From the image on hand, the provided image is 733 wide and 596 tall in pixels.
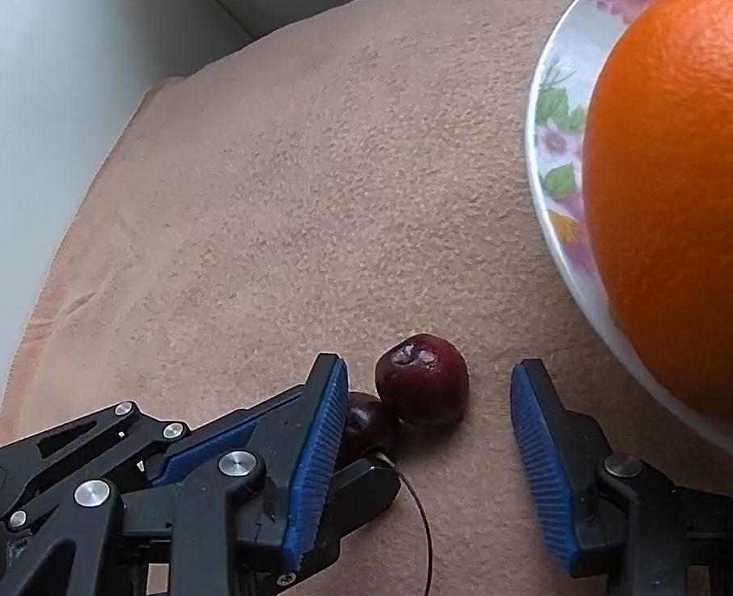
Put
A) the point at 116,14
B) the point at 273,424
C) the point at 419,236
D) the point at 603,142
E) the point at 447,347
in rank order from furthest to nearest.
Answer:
the point at 116,14 > the point at 419,236 > the point at 447,347 > the point at 273,424 > the point at 603,142

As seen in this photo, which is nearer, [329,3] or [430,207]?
[430,207]

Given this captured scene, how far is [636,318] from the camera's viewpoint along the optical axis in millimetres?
62

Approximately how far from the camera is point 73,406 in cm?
25.4

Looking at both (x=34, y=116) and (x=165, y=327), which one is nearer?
(x=165, y=327)

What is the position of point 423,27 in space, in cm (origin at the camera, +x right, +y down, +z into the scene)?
(2.5, -12.7, 20.7)

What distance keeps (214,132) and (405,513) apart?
0.809 ft

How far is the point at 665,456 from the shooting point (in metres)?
0.09

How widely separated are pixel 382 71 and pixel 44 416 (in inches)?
11.67

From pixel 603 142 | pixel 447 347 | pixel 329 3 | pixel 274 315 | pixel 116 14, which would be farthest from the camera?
pixel 329 3

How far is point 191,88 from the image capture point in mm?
345

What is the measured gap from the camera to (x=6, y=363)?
310mm

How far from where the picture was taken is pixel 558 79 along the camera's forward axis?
0.382 feet

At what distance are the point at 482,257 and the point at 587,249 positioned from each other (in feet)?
0.16

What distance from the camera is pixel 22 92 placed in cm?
30.5

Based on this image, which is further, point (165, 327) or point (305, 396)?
point (165, 327)

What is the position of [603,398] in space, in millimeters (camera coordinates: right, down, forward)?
(57, 26, 109)

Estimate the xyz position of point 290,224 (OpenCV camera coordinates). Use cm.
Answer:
(-3.2, -3.0, 20.1)

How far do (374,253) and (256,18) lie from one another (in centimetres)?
43.1

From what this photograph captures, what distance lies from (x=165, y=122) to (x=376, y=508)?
331 mm

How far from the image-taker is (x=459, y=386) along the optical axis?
12.3 cm

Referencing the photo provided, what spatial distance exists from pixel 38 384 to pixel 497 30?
14.14 inches

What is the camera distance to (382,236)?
0.17 m
